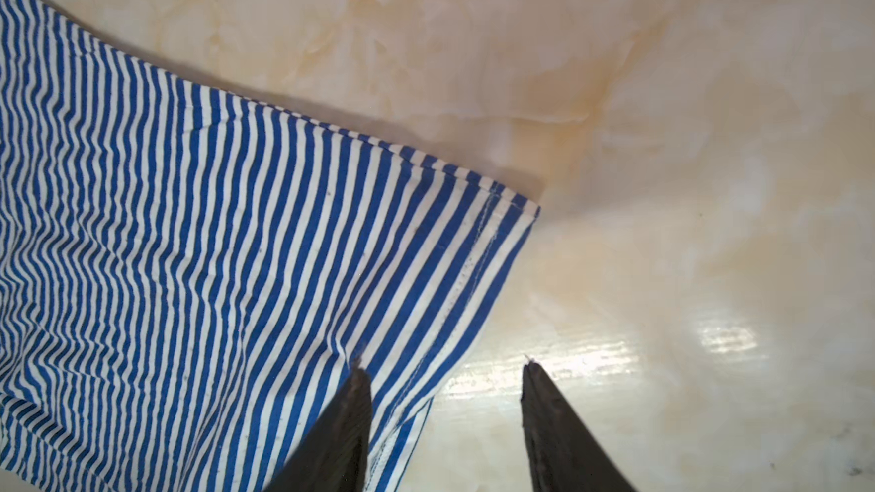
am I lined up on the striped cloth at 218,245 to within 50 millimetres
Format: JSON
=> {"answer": false}
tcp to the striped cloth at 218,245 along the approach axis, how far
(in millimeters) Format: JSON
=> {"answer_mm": 90}
